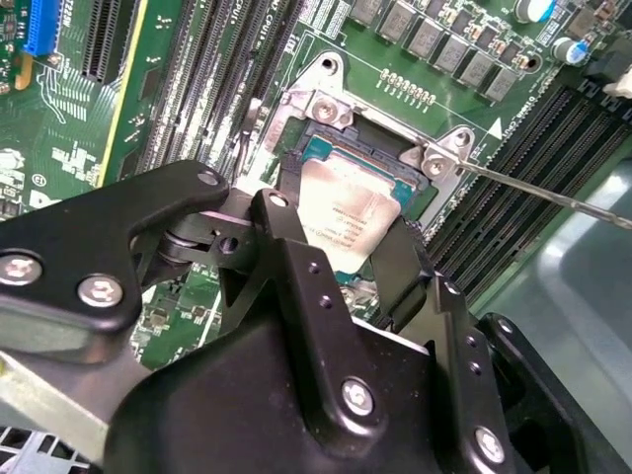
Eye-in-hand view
what depth is the open dark socket seen at (358, 144) at
(A) 261 millimetres
(B) 475 millimetres
(C) 79 millimetres
(D) 143 millimetres
D

What depth would a depth sensor at the camera report for the spot at pixel (256, 143)?
(A) 67 millimetres
(B) 144 millimetres
(C) 32 millimetres
(D) 15 millimetres
B

Distance between the spot at pixel (57, 44) and the open dark socket seen at (358, 144) please
(A) 106 millimetres
(B) 23 millimetres
(C) 50 millimetres
A

I want to know how far the spot at pixel (46, 16) is from the spot at pixel (180, 245).
(A) 127 millimetres
(B) 85 millimetres
B

